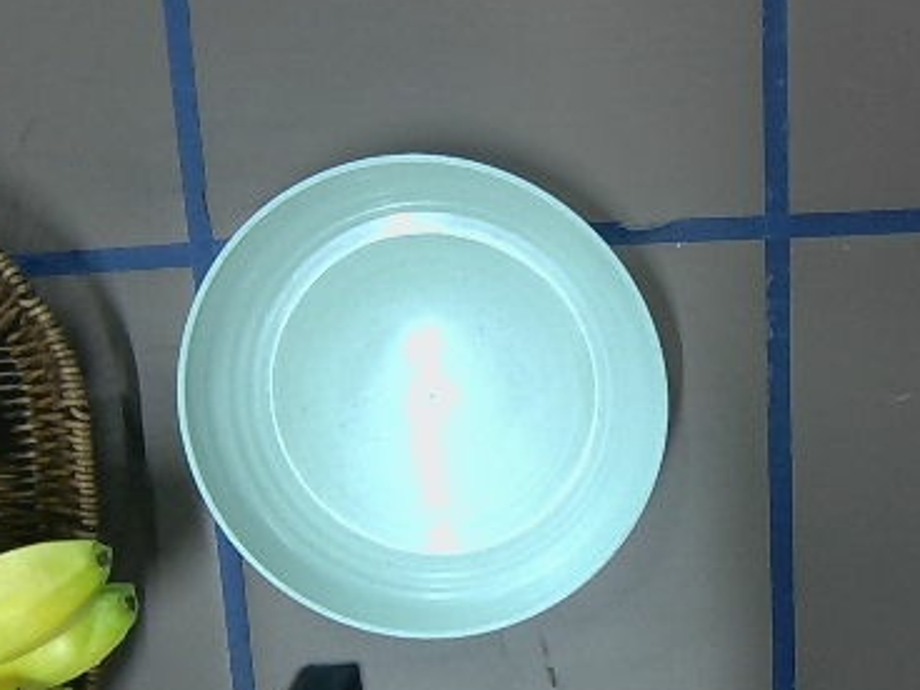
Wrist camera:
| the plate width (real) | 20 cm |
| the plate z distance from camera | 49 cm |
